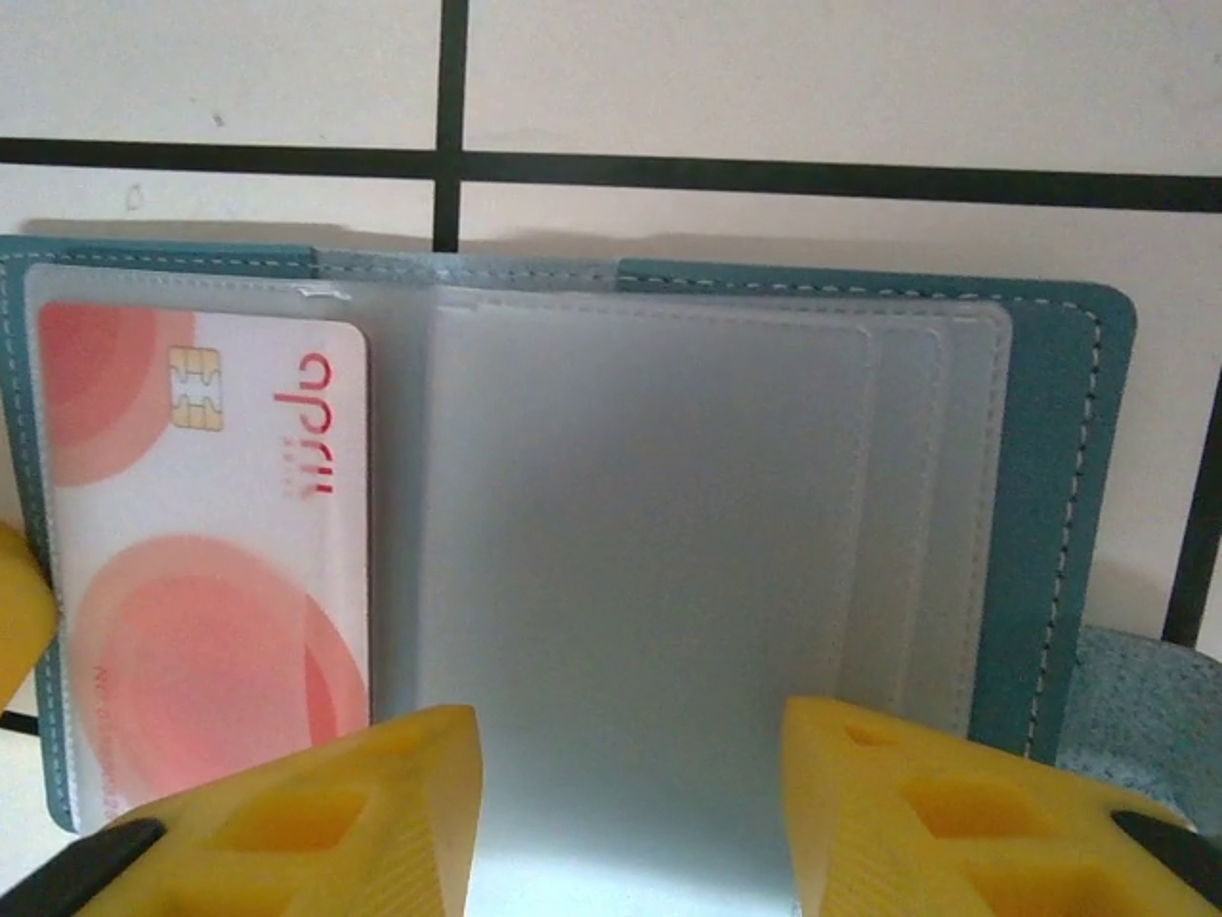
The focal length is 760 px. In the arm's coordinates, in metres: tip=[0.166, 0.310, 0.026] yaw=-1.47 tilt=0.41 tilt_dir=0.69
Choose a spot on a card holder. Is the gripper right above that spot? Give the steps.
Card holder: at (1060, 516)
Spot straight below the gripper: (644, 707)
Error right in the picture ≈ 0.052 m
Error up in the picture ≈ 0.028 m
Picture right, in the arm's axes = (cos(yaw), sin(yaw)) = (cos(-1.47), sin(-1.47)) = (0.101, -0.995)
Picture up, in the arm's axes = (-sin(yaw), cos(yaw)) = (0.995, 0.101)
Move = error right × picture right + error up × picture up = 0.052 × (0.101, -0.995) + 0.028 × (0.995, 0.101) = (0.033, -0.049) m
Goal = tip + move = (0.166, 0.310) + (0.033, -0.049) = (0.199, 0.261) m
Length of the move = √(0.033² + (-0.049)²) = 0.059 m
Lined up (within 0.02 m)? 0.059 ≥ 0.02, so no
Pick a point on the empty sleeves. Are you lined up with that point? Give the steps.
Empty sleeves: at (652, 572)
Spot straight below the gripper: (644, 707)
Error right in the picture ≈ 0.002 m
Error up in the picture ≈ 0.020 m
Picture right, in the arm's axes = (cos(yaw), sin(yaw)) = (cos(-1.47), sin(-1.47)) = (0.101, -0.995)
Picture up, in the arm's axes = (-sin(yaw), cos(yaw)) = (0.995, 0.101)
Move = error right × picture right + error up × picture up = 0.002 × (0.101, -0.995) + 0.020 × (0.995, 0.101) = (0.020, 0.000) m
Goal = tip + move = (0.166, 0.310) + (0.020, 0.000) = (0.186, 0.310) m
Length of the move = √(0.020² + 0.000²) = 0.02000 m
Lined up (within 0.02 m)? 0.02000 ≥ 0.02, so no
